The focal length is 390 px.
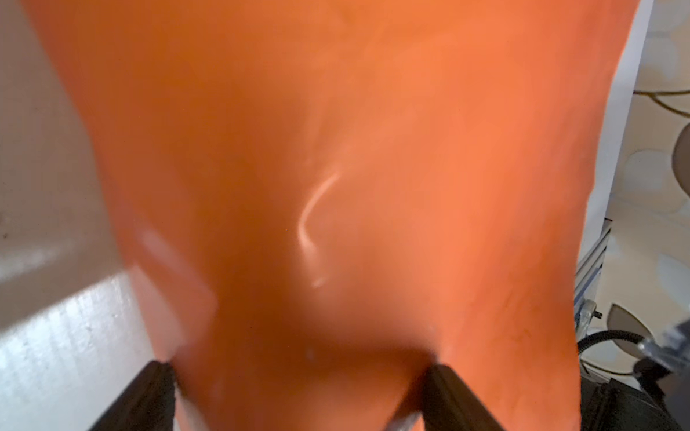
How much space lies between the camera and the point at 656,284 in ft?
2.138

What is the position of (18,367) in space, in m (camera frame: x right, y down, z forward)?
(-0.088, 0.038, 0.099)

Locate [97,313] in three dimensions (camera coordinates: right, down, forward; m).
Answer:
(-0.074, 0.027, 0.110)

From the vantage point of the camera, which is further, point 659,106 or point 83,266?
point 659,106

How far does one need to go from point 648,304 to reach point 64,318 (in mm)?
785

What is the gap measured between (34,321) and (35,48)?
0.067m

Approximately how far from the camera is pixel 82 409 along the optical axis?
11.7 cm

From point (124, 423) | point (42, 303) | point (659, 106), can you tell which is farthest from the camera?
point (659, 106)

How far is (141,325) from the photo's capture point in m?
0.123

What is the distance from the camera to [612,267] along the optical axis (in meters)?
0.684

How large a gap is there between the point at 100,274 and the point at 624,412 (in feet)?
1.495

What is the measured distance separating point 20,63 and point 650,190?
2.400 ft

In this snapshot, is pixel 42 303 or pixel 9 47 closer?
pixel 9 47

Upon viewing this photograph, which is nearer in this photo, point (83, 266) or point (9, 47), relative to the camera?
point (9, 47)

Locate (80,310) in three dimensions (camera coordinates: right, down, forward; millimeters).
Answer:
(-76, 25, 106)

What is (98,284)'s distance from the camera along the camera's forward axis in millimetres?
108

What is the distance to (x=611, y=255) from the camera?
678mm

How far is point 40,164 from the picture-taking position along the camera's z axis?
0.087 meters

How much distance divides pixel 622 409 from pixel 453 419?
40.9 cm

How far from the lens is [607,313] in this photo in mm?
717

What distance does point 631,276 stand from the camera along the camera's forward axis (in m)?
0.672

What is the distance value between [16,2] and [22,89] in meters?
0.018

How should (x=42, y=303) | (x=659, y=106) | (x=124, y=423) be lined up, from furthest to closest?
(x=659, y=106) > (x=42, y=303) > (x=124, y=423)
